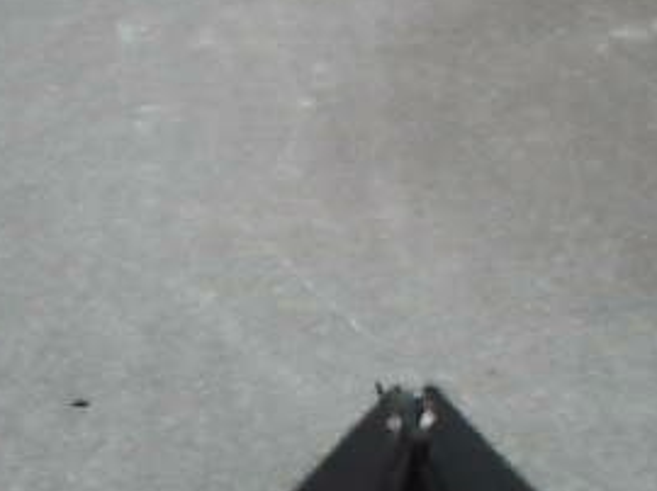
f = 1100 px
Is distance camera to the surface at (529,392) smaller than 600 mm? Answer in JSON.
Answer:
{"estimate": true}
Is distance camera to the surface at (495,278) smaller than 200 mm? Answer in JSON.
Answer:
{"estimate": false}
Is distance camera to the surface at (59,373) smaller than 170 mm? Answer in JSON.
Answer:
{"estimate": false}
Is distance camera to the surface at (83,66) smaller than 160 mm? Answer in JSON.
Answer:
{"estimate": false}
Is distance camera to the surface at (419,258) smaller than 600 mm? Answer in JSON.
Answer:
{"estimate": true}
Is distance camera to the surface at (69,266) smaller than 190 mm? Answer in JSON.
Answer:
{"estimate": false}
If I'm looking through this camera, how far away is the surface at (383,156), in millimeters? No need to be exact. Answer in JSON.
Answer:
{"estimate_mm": 352}
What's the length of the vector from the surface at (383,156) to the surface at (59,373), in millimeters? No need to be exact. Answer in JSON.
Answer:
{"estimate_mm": 124}
